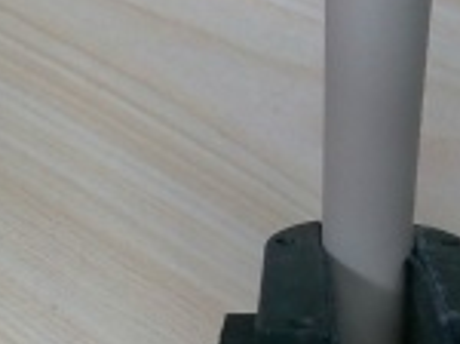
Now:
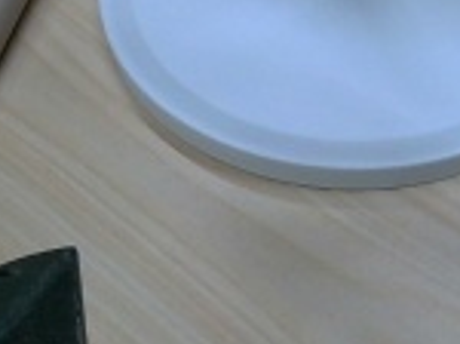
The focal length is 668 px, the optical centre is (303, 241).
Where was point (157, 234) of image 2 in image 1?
[76, 61]
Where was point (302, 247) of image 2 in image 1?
[235, 42]
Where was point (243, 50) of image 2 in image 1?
out of view
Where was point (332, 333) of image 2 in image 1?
[281, 130]
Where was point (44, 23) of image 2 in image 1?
out of view
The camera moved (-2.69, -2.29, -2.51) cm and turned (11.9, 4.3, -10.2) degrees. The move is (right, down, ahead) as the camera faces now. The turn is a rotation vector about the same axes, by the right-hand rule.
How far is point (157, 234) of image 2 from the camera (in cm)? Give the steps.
Match in image 1: (76, 61)
Lens distortion: small
Corrected for the turn = (76, 61) rotated by (-11.9, -4.3, 10.2) degrees = (52, 160)
Disparity in x = 52 - 157 = -105 px
Pixels from centre = 52 - 303 = -251 px
Depth = (focal length * move right - pixels from centre * move ahead) / disparity = (668 * (-2.69) - (-251) * (-2.51)) / (-105) = (-1796.92 - 630.01) / (-105) = -2426.93 / (-105) = 23.1 cm
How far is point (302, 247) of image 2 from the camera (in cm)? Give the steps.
Match in image 1: (235, 42)
Lens distortion: small
Corrected for the turn = (235, 42) rotated by (-11.9, -4.3, 10.2) degrees = (211, 172)
Disparity in x = 211 - 302 = -91 px
Pixels from centre = 211 - 303 = -92 px
Depth = (focal length * move right - pixels from centre * move ahead) / disparity = (668 * (-2.69) - (-92) * (-2.51)) / (-91) = (-1796.92 - 230.92) / (-91) = -2027.84 / (-91) = 22.3 cm
